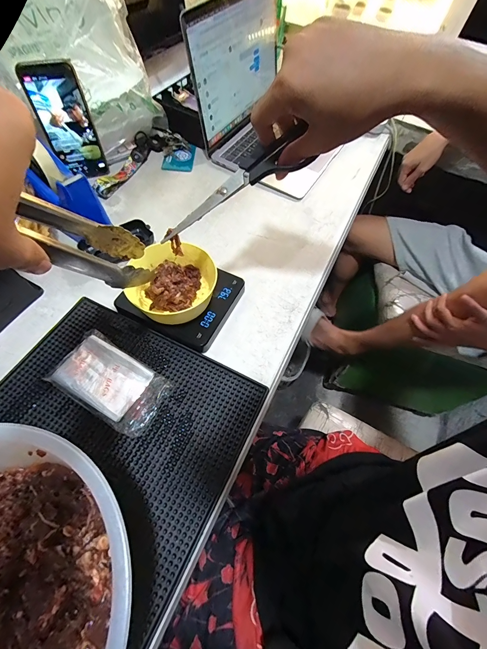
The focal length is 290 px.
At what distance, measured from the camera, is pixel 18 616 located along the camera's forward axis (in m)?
0.231

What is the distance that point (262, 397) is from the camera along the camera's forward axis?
36.0 cm

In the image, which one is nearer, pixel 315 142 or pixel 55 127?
pixel 315 142

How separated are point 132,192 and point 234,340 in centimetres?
36.5

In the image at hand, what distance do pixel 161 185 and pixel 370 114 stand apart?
44.0cm

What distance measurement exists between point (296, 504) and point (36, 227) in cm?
55.1

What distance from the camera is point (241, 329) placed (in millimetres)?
413

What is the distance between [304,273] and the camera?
1.534ft

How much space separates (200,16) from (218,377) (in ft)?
1.843

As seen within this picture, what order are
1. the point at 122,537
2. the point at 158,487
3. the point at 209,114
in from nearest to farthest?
the point at 122,537 → the point at 158,487 → the point at 209,114

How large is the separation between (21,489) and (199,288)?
11.31 inches

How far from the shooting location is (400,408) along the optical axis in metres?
1.095

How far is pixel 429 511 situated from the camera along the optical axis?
0.243 metres

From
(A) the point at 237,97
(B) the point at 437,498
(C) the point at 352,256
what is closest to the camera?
(B) the point at 437,498

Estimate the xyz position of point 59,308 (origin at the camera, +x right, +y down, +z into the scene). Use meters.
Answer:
(-0.263, -0.023, 0.414)

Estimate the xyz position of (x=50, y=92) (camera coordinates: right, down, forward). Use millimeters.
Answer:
(-295, -355, 445)

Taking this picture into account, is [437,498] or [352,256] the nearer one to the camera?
[437,498]

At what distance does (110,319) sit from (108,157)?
14.35 inches

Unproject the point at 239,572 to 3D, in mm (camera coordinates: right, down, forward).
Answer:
(-6, 365, 428)

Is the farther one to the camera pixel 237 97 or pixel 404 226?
pixel 404 226

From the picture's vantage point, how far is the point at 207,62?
0.506 m

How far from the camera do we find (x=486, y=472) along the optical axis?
0.221 meters

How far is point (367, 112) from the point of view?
0.221 m
